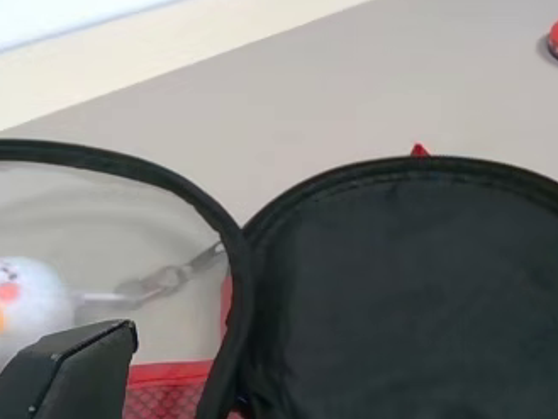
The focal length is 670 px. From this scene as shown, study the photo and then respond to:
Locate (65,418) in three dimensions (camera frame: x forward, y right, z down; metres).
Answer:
(0.072, -0.023, 0.023)

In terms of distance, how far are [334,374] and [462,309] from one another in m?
0.061

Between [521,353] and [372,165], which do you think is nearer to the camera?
[521,353]

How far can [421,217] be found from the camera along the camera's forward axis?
317 millimetres

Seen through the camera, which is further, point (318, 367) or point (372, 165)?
point (372, 165)

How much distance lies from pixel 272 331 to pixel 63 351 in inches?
7.11

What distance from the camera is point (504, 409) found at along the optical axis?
21.2 cm

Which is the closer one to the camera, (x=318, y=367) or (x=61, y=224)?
(x=318, y=367)

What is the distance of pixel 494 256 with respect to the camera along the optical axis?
0.286 m

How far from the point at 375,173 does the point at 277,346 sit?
0.135 meters

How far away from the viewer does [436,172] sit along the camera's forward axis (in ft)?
1.139

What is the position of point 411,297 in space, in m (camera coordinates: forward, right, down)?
(0.269, 0.054, 0.036)

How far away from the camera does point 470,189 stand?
331 millimetres

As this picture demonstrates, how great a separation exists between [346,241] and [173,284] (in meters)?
0.080

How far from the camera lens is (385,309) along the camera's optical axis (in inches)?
10.41

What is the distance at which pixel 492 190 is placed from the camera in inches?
12.88

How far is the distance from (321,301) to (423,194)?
0.306ft

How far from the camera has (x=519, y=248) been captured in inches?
11.36

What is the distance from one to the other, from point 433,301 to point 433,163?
0.345 feet

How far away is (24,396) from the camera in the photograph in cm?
7.0

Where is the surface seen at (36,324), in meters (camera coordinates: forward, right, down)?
(0.254, -0.092, 0.044)
